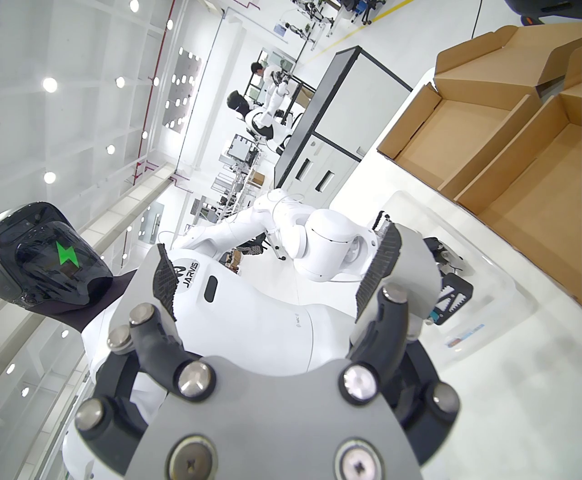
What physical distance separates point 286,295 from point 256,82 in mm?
4236

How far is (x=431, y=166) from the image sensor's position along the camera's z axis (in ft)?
1.732

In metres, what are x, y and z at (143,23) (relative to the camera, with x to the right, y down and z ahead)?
(-2.231, -3.501, 3.400)

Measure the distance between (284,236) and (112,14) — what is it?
4.666 metres

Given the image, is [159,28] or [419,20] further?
[159,28]

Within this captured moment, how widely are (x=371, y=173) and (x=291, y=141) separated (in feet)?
1.844

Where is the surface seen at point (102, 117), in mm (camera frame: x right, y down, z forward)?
(-2948, -1951, 3580)

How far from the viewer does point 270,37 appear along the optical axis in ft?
13.637

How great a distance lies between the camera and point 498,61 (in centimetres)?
43.0

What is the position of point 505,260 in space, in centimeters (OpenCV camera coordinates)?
(36.5, 4.4, 32.2)

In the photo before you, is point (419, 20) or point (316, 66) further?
point (316, 66)

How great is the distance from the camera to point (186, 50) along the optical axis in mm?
4332

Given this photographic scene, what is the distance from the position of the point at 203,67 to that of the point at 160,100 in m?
1.142

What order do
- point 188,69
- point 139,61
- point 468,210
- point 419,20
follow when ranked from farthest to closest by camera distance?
point 188,69 → point 139,61 → point 419,20 → point 468,210

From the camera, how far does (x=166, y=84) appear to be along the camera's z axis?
4.429m

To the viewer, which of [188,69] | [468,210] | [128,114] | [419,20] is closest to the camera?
[468,210]

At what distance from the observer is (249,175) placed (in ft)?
12.319

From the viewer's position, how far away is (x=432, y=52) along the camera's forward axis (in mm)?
1788

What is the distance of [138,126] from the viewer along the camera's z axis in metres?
4.507

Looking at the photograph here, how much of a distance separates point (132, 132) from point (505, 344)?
576.8 cm

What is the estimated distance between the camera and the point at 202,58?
14.497 feet

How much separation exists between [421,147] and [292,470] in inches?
28.56

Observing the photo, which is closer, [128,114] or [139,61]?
[139,61]
